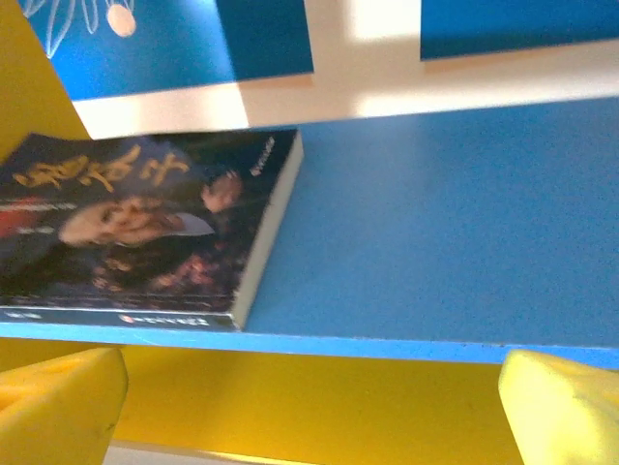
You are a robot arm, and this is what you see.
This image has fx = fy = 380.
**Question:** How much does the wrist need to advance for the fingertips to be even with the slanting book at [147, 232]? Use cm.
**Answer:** 10 centimetres from the fingertips.

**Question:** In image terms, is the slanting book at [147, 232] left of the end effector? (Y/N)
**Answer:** Y

